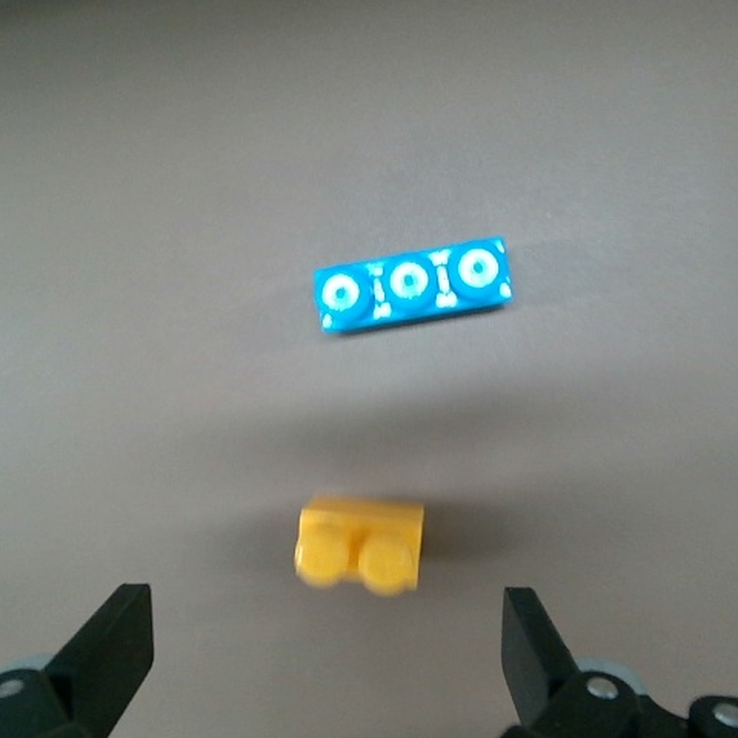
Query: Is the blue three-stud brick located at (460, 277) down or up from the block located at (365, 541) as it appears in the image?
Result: Up
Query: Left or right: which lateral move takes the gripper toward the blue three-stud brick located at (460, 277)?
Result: Right
